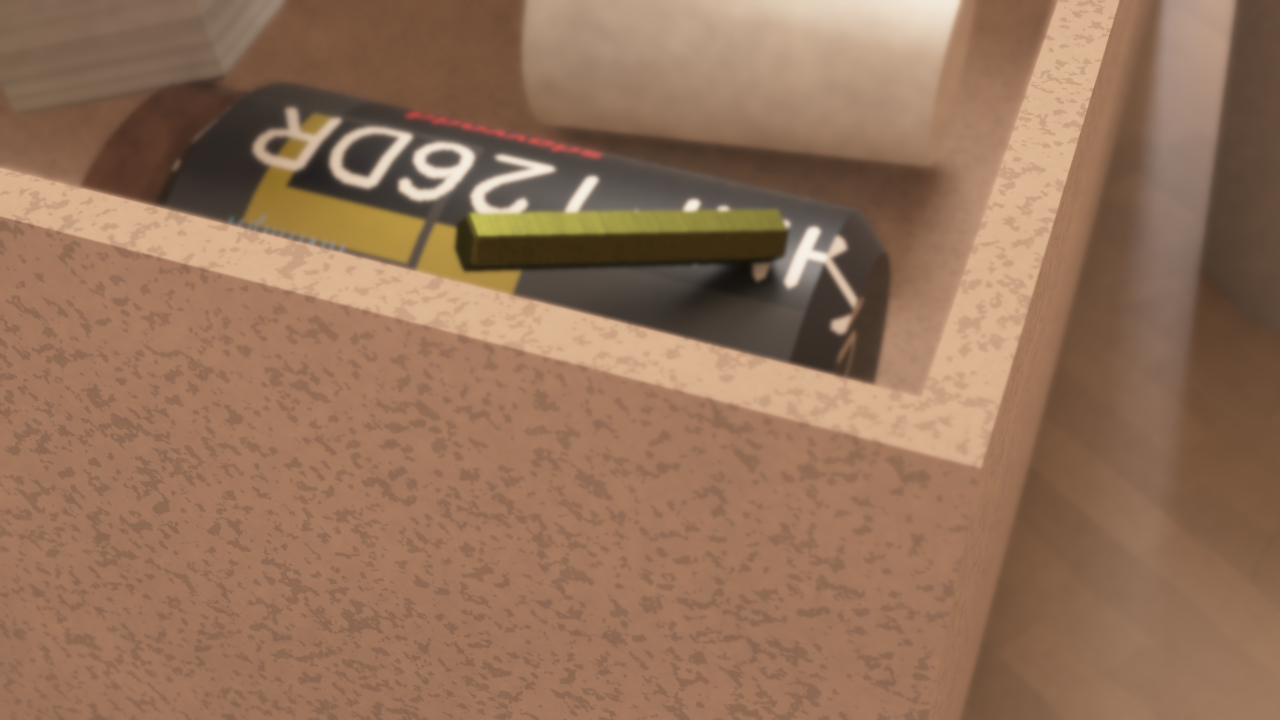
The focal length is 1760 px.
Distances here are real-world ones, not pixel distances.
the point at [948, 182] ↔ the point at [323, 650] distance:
28.6 cm
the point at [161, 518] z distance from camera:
17.0 cm
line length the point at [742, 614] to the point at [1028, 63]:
35.0 cm
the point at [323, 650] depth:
17.5 cm
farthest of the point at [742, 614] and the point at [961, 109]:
the point at [961, 109]
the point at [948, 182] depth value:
43.1 cm
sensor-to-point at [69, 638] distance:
19.1 cm
